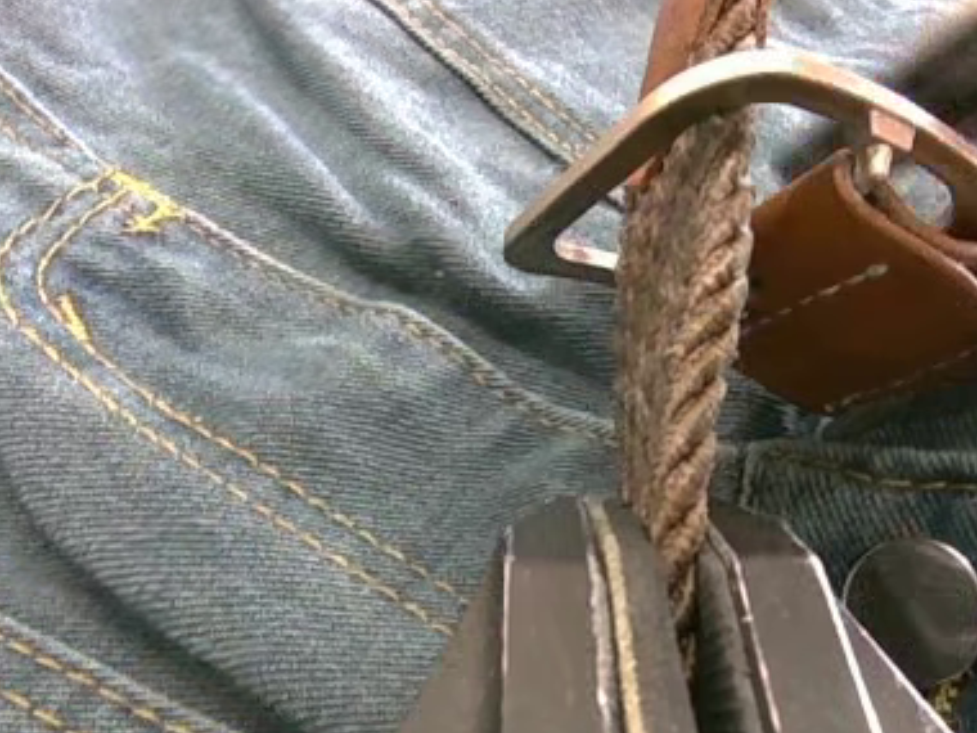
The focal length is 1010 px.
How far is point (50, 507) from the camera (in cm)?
13.9
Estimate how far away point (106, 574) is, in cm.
13.4
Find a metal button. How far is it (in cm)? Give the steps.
Position in the image: (914, 592)
Opposite edges: (874, 547), (973, 659)
Size in the image = √((973 − 874)² + (659 − 547)²) = 149 px
Physical size ≈ 1.5 cm
Depth = focal length × physical size ÷ size in the image = 1010 × 1.5 ÷ 149 = 10.2 cm
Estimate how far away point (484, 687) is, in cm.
6.6
